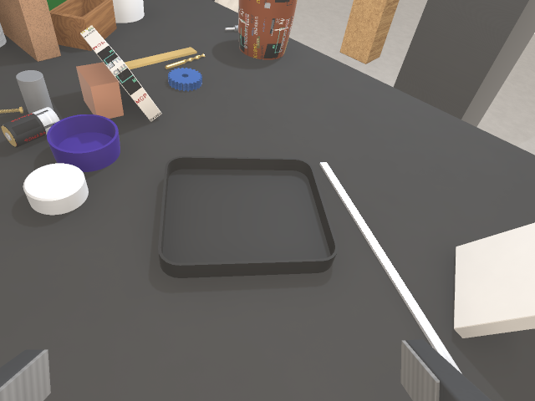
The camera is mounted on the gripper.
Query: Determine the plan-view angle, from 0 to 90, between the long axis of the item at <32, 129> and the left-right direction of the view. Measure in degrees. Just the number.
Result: 53
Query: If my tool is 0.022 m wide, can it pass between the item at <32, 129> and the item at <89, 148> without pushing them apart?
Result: no
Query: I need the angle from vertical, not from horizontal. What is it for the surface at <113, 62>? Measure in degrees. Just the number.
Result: 63
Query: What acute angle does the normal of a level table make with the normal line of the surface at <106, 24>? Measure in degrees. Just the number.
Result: 90
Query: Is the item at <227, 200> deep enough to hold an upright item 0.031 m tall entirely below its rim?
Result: no
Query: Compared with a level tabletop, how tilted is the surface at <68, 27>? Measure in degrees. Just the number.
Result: 90
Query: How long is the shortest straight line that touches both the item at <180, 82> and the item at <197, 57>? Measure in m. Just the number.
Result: 0.019
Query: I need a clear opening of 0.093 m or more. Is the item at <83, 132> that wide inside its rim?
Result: no
